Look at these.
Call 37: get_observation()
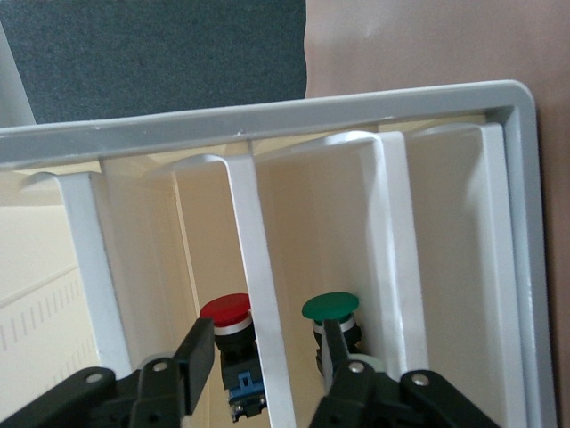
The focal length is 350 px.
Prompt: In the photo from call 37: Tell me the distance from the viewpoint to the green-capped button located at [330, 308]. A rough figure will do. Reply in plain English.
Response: The green-capped button located at [330, 308] sits about 23 cm away.

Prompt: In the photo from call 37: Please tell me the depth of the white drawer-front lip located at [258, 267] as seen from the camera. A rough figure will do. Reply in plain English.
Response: Close to 16 cm.

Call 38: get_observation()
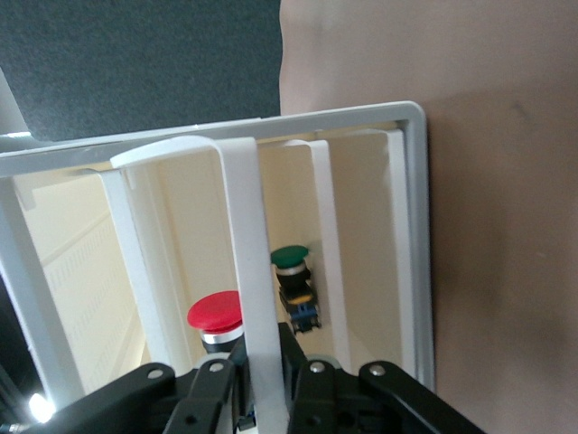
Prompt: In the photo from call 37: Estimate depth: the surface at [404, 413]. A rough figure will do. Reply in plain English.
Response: About 10 cm.

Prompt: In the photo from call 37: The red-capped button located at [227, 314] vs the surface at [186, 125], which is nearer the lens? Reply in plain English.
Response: Closer: the surface at [186, 125]

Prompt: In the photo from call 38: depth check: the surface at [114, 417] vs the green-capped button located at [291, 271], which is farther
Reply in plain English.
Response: It's the green-capped button located at [291, 271].

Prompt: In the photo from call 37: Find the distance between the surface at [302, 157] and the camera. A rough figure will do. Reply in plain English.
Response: Estimated at 19 cm.

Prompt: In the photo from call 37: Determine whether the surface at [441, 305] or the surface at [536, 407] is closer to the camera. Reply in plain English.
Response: Pretty sure it's the surface at [536, 407].

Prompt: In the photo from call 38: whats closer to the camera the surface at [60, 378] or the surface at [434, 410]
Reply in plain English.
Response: I'd say the surface at [434, 410].

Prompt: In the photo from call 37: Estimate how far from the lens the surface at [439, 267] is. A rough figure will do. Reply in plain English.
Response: Approximately 23 cm.

